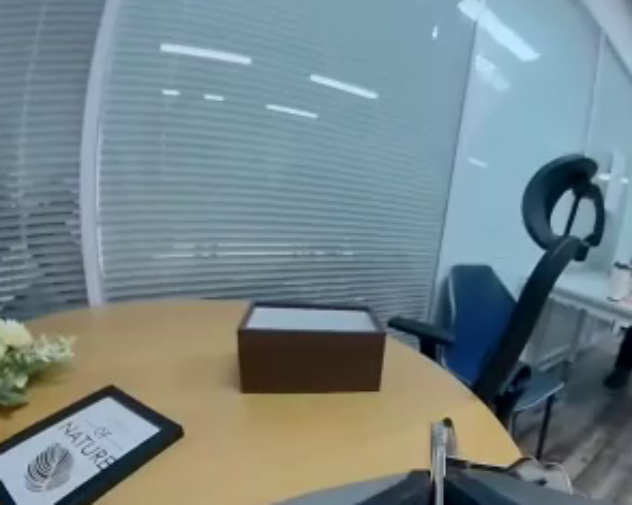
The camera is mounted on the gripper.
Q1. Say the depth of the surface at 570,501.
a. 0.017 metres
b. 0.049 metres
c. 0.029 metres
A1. b

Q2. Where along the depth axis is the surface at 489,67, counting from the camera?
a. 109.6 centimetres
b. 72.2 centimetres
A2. a

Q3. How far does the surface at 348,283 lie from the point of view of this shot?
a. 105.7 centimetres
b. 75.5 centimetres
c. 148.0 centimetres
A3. a

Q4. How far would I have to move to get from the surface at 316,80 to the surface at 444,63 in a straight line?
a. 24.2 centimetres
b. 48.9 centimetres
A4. b

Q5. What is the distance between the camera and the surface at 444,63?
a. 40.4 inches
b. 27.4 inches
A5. a

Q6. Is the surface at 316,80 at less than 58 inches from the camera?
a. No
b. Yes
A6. b

